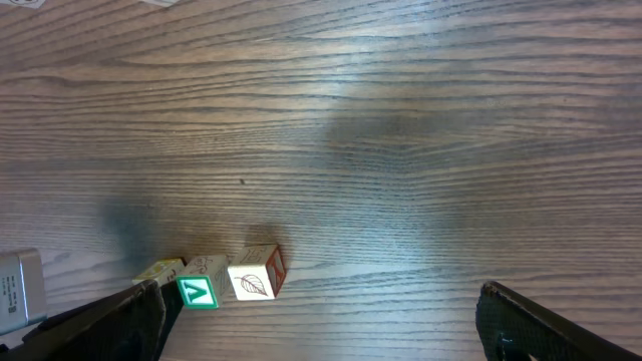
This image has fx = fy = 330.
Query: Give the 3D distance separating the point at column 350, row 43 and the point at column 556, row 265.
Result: Around 8 in
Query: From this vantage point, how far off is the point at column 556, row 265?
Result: Around 8 in
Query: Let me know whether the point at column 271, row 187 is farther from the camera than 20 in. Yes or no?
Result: No
